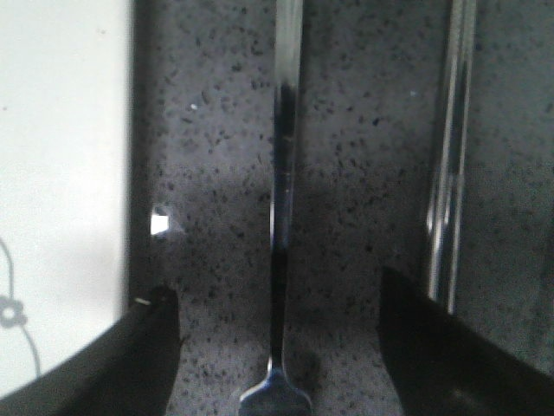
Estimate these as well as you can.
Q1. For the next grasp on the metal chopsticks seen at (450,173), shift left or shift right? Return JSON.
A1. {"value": "right"}

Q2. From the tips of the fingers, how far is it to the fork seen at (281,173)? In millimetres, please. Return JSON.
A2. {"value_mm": 46}

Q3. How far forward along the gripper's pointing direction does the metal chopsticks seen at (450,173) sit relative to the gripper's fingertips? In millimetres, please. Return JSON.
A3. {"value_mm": 38}

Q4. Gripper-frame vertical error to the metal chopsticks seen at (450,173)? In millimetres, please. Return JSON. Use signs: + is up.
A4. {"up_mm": 29}

